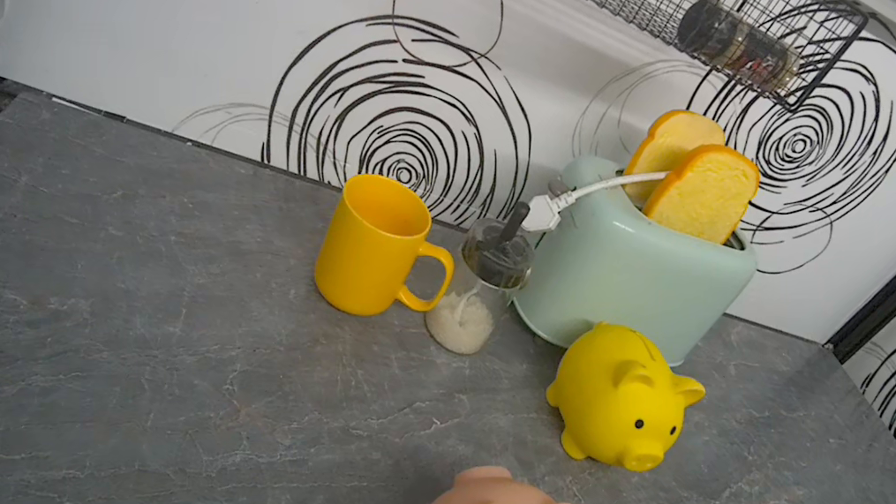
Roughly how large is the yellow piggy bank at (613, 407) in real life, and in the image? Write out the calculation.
Physical size ≈ 11.1 cm
Edges: (582, 458), (653, 345)
Apparent size = sqrt((653 - 582)^2 + (458 - 345)^2) = 133 px
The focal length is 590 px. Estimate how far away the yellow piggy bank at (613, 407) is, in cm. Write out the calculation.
Distance = focal length * physical size / apparent size = 590 * 11.1 / 133 = 49.2 cm
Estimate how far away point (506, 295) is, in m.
0.53
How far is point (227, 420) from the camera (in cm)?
41.4
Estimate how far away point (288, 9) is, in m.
0.61
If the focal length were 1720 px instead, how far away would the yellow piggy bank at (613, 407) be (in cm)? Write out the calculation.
Distance = focal length * physical size / apparent size = 1720 * 11.1 / 133 = 143.5 cm
